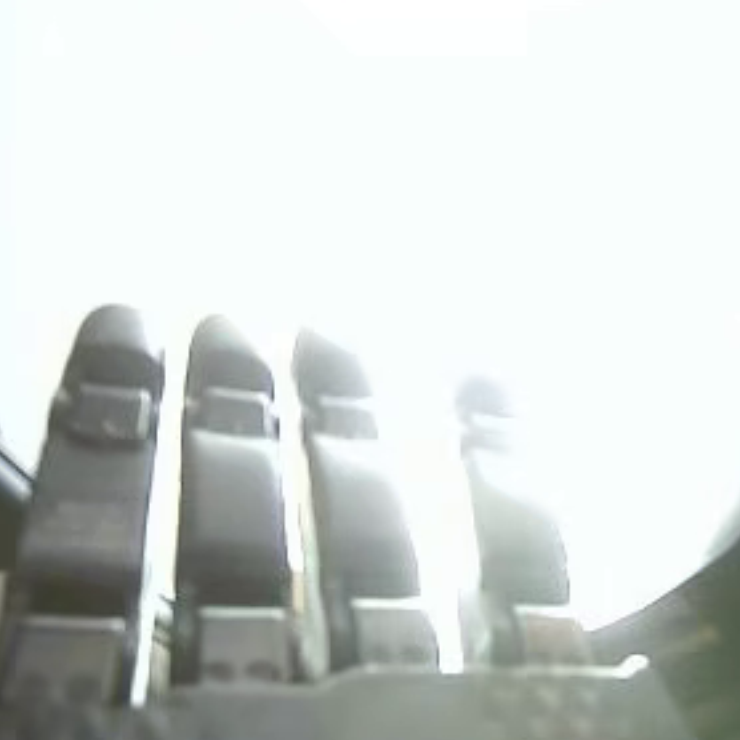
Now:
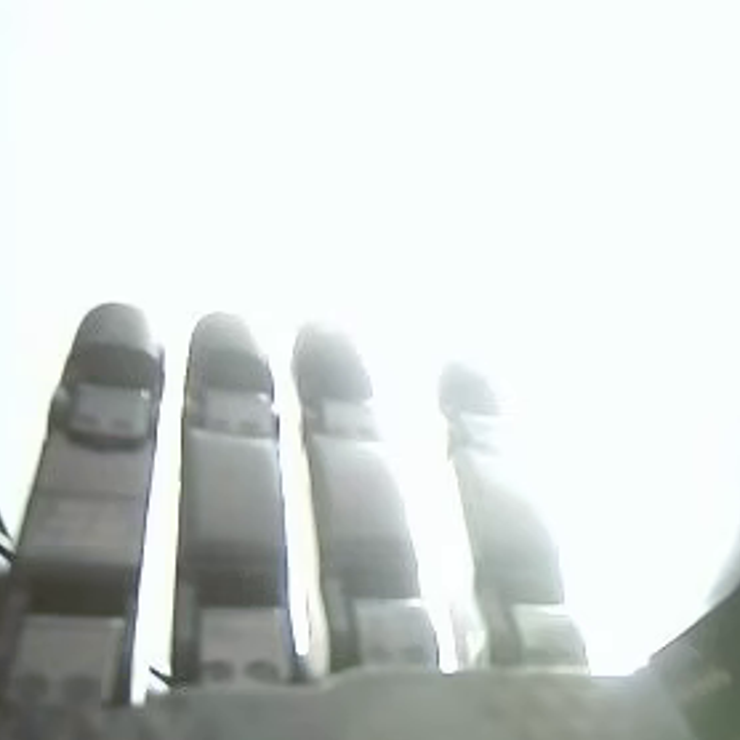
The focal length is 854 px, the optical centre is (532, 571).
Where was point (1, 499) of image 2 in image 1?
[1, 401]
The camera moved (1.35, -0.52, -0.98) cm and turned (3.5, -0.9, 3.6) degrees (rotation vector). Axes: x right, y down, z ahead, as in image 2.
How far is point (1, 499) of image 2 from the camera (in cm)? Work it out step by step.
Match in image 1: (1, 401)
Lens distortion: too large to triangulate
Depth by eye ≈ 44.5 cm
